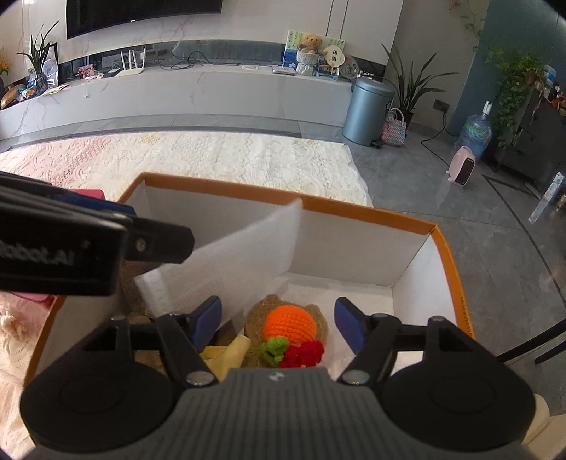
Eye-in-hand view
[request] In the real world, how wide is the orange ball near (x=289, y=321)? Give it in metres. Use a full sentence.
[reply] The real width of the orange ball near (x=289, y=321) is roughly 0.038 m.
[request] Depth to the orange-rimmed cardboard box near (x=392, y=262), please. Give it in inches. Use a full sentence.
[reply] In this image, the depth of the orange-rimmed cardboard box near (x=392, y=262) is roughly 10.3 in.
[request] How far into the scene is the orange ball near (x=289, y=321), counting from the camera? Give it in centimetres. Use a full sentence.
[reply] In camera coordinates, the orange ball near (x=289, y=321) has a depth of 18.4 cm.
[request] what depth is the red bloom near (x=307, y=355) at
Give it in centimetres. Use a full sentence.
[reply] The z-distance from the camera to the red bloom near (x=307, y=355) is 17.3 cm.
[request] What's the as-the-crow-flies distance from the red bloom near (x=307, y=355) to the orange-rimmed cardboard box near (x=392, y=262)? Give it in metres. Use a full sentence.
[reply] The direct distance between the red bloom near (x=307, y=355) and the orange-rimmed cardboard box near (x=392, y=262) works out to 0.145 m.
